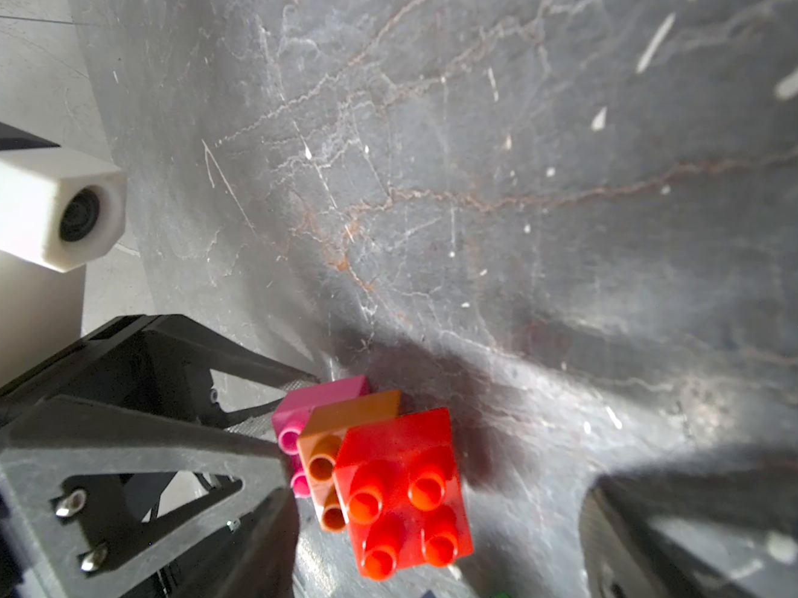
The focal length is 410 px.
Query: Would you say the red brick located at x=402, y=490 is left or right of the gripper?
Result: Left.
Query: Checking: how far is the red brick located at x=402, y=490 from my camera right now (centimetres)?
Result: 11.0 cm.
